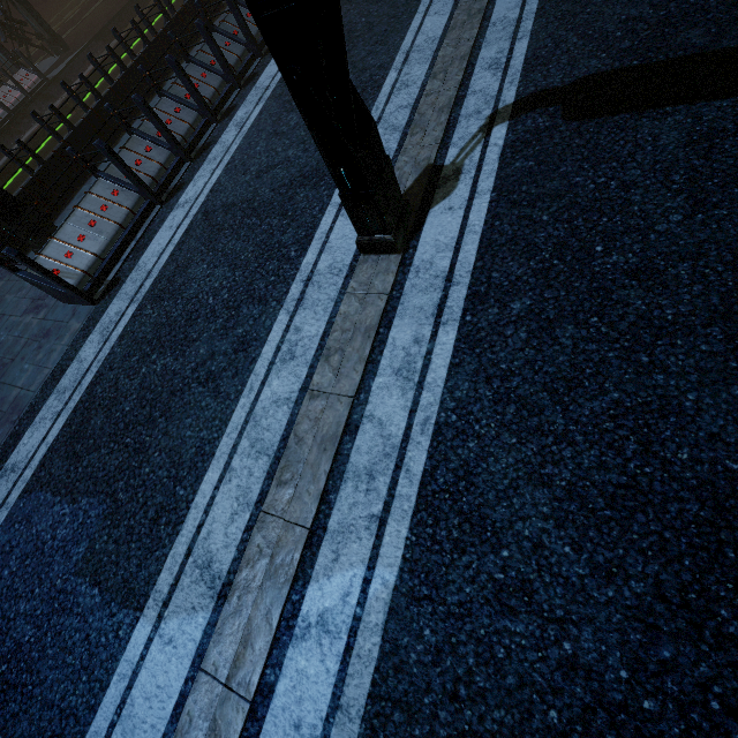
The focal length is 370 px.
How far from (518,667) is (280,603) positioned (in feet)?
5.89

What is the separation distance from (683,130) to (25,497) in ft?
28.2

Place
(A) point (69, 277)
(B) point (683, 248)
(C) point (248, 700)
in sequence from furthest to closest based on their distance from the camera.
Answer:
(A) point (69, 277) → (B) point (683, 248) → (C) point (248, 700)

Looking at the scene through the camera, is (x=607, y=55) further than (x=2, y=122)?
No

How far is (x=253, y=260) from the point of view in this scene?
5285mm

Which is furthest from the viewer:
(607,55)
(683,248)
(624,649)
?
(607,55)

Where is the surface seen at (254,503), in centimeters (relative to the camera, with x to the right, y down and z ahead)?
(-111, 130, 356)

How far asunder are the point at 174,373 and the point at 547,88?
605 centimetres

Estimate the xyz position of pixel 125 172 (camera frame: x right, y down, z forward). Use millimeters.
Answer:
(-4283, -3453, 6480)

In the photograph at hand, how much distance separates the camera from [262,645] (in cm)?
291

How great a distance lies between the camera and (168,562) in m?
3.56

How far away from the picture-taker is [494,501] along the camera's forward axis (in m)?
2.82

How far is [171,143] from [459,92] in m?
5.48

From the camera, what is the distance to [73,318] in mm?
6312

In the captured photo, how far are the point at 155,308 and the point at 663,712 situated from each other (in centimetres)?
666

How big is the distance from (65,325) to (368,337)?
5718mm

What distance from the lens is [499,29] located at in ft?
18.9

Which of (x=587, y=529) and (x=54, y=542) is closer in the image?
(x=587, y=529)

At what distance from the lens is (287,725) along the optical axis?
2.63m

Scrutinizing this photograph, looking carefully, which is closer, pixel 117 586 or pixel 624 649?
pixel 624 649

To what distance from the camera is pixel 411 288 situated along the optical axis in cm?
407

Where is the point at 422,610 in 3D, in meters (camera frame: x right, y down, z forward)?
(0.39, 1.74, 2.66)

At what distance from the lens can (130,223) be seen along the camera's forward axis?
6816mm
